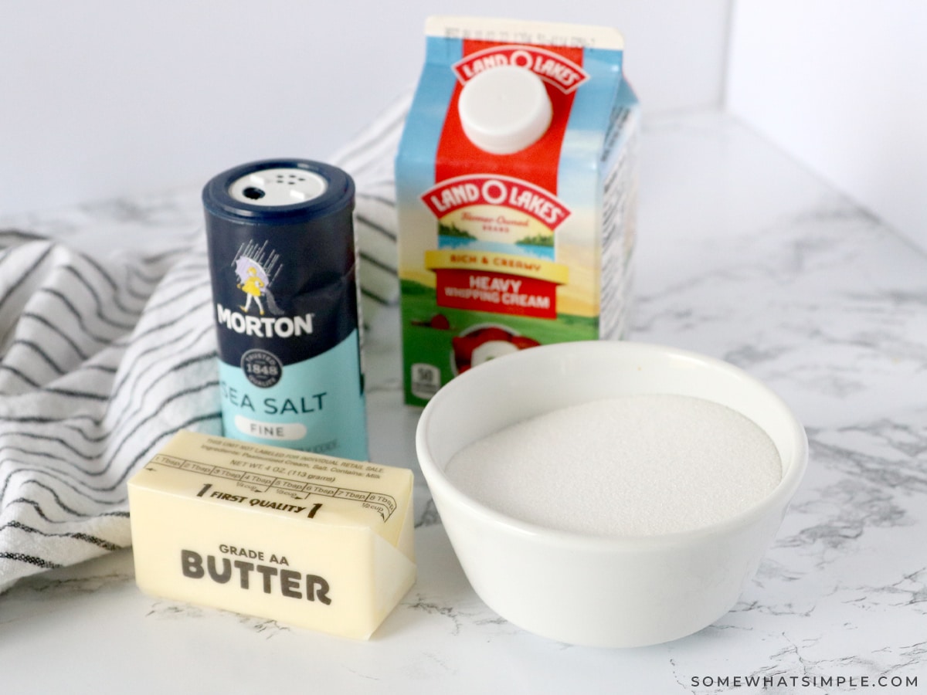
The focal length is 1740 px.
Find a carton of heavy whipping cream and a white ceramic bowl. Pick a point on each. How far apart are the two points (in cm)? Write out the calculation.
Carton of heavy whipping cream: at (513, 194), depth ≈ 59.3 cm
White ceramic bowl: at (590, 564), depth ≈ 49.3 cm
Gap in the image plane ≈ 11.5 cm
Depth gap = 59.3 - 49.3 = 10.0 cm
Straight-line distance = √(gap in the image plane² + depth gap²) = √(11.5² + 10.0²) = 15.2 cm
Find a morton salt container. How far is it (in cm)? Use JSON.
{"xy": [286, 304], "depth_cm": 55.7}
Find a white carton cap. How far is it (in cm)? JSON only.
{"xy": [504, 110], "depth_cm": 58.7}
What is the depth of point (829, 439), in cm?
62.3
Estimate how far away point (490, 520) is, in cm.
50.1
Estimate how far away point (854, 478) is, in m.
0.60
